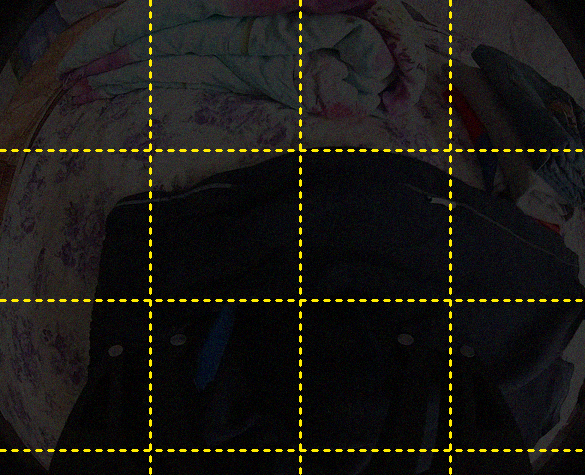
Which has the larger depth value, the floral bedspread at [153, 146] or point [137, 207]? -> The floral bedspread at [153, 146].
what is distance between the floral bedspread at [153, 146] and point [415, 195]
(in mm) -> 184 mm.
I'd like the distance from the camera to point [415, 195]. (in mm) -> 120 mm.
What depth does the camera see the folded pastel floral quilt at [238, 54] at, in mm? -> 126 mm.
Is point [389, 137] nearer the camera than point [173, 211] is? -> No.
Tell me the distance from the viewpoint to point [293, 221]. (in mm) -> 103 mm.
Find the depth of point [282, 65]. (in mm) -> 129 mm.
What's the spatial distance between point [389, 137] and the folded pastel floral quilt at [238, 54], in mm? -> 134 mm.
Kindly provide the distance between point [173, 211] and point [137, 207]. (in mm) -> 27 mm.
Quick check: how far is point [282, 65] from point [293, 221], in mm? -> 122 mm.
